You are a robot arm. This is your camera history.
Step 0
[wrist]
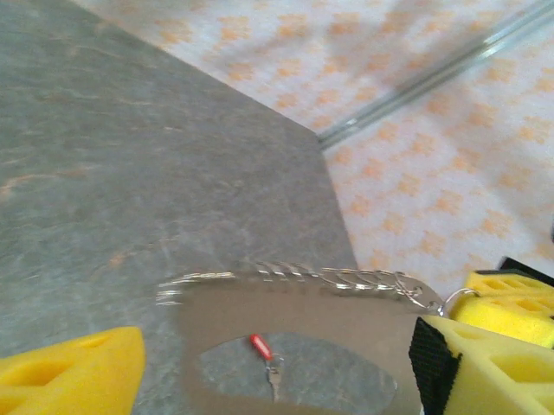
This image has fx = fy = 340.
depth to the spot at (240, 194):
544 mm
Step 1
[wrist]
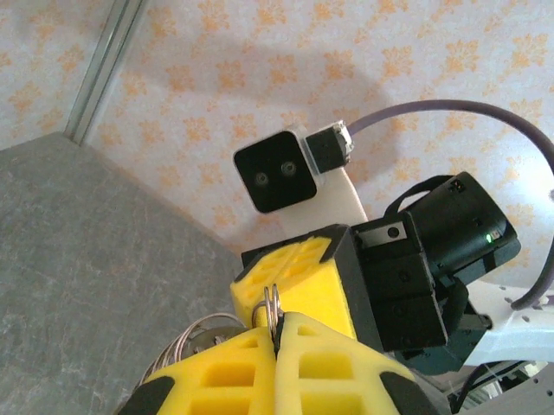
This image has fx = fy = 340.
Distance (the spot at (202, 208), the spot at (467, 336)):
567 mm
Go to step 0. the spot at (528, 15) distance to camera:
646 mm
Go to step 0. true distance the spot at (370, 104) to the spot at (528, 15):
327 mm
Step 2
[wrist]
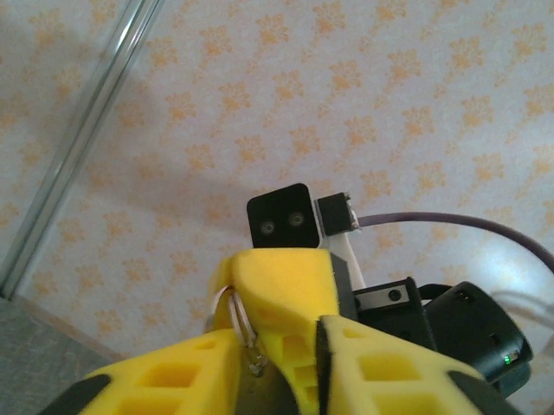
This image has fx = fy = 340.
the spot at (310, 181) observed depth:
599 mm
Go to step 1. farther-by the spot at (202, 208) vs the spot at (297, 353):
668 mm
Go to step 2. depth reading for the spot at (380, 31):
549 mm
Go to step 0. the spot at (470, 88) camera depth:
719 mm
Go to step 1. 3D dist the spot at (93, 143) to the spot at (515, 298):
755 mm
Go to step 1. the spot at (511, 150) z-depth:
579 mm
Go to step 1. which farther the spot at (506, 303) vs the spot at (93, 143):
The spot at (93, 143)
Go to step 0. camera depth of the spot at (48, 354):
70 mm
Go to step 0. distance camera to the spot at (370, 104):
822 mm
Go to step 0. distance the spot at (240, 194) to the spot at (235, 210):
37 mm
